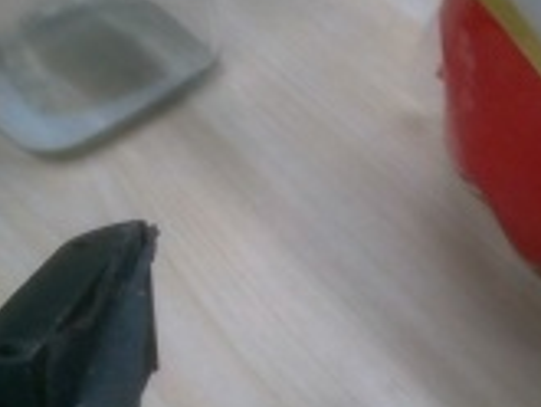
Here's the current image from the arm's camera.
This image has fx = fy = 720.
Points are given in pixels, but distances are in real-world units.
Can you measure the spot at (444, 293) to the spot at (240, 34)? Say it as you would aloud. Twelve centimetres
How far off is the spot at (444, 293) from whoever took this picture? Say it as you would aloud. Seventeen centimetres
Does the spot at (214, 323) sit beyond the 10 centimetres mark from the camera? Yes
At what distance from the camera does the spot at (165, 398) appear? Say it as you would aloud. Sixteen centimetres
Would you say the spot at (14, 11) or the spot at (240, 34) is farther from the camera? The spot at (240, 34)
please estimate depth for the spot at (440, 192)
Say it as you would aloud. Nineteen centimetres
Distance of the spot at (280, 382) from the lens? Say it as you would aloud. Sixteen centimetres
